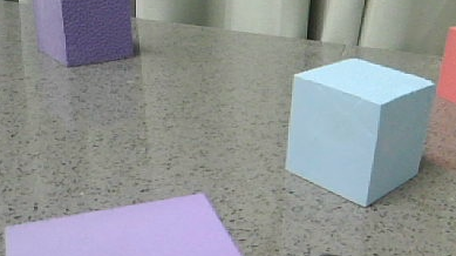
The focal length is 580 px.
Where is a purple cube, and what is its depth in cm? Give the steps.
Location: (83, 14)
Edges: (36, 24), (130, 18)
Apparent size = sqrt((130 - 36)^2 + (24 - 18)^2) = 94 px
Actual size: about 7.8 cm
Depth = focal length * actual size / apparent size = 580 * 7.8 / 94 = 48.1 cm
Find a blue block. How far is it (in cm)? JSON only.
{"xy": [359, 112], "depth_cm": 30.6}
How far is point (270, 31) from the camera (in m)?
0.641
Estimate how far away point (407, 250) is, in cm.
28.5
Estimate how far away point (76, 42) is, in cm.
47.9
